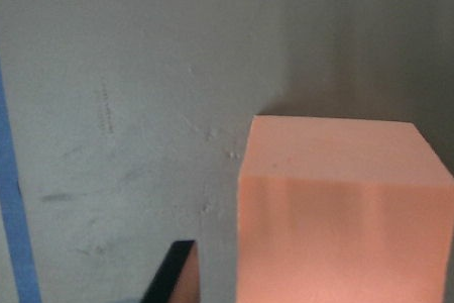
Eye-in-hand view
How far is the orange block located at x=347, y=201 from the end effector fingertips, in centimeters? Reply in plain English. Straight-line range from the fingertips to the orange block located at x=347, y=201: 4.3 cm.
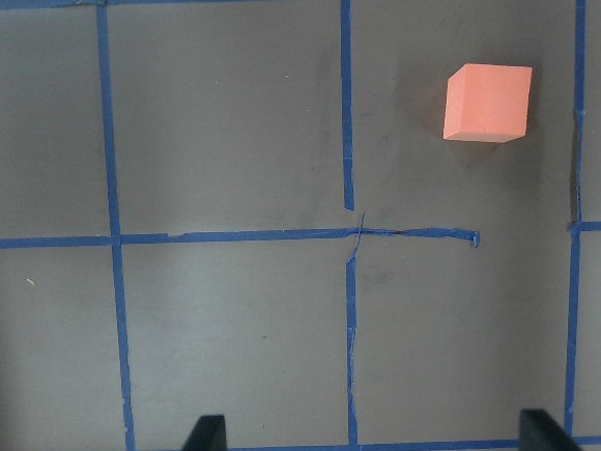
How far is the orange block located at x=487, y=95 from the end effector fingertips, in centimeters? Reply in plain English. Straight-line range from the fingertips to the orange block located at x=487, y=95: 35.4 cm.
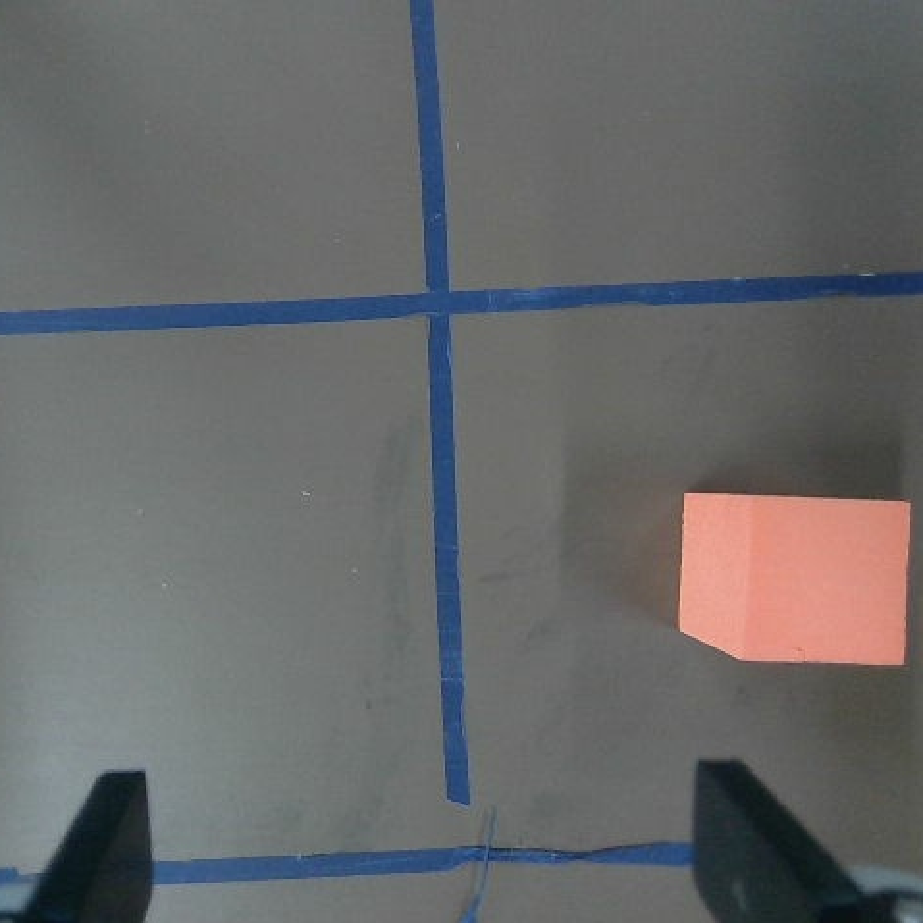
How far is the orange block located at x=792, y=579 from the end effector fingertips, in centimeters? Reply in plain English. Straight-line range from the fingertips to the orange block located at x=792, y=579: 22.1 cm.
